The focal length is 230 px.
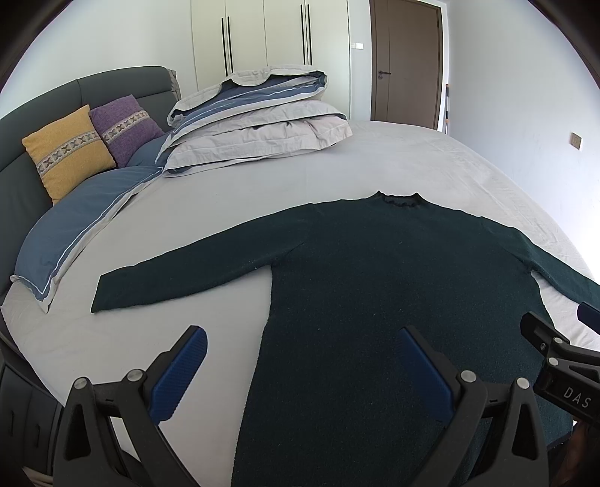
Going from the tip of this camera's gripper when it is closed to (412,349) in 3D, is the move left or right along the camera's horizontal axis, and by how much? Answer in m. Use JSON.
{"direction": "right", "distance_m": 0.051}

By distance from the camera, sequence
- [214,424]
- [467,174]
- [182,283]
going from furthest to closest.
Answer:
[467,174] > [182,283] > [214,424]

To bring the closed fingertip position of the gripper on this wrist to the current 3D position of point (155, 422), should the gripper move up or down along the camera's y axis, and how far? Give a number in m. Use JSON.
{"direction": "down", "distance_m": 0.022}

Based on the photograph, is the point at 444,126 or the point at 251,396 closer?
the point at 251,396

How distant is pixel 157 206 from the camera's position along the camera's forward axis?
1.778 ft

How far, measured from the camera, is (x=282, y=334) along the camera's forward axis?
255 mm

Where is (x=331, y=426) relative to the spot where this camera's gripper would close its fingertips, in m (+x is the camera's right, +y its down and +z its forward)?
(0.028, 0.122, 0.040)

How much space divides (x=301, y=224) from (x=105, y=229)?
58.2 cm

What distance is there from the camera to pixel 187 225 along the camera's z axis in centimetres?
45.0

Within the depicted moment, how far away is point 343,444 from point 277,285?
216 millimetres

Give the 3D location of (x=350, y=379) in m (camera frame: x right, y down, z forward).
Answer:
(0.050, 0.124, 0.208)

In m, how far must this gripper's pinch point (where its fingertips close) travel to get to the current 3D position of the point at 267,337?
0.138

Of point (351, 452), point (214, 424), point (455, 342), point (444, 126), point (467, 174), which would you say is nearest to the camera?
point (351, 452)

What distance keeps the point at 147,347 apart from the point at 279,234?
0.274 m

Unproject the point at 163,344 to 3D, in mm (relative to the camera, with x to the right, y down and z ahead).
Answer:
(-179, 113, 246)

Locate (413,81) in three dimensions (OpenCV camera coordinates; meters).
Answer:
(1.255, -1.984, 1.773)

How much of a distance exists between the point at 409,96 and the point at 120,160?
272.6 cm

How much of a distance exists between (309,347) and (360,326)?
0.218 feet

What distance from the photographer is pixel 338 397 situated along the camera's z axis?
193 mm

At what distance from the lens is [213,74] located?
1.559 meters

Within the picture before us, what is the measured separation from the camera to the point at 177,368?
7.7cm

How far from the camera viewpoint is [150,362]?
22.6cm

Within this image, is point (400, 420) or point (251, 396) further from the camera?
point (251, 396)

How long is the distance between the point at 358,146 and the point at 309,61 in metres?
1.551

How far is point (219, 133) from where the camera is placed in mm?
692

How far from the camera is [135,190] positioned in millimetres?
638

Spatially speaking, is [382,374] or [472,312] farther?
[472,312]
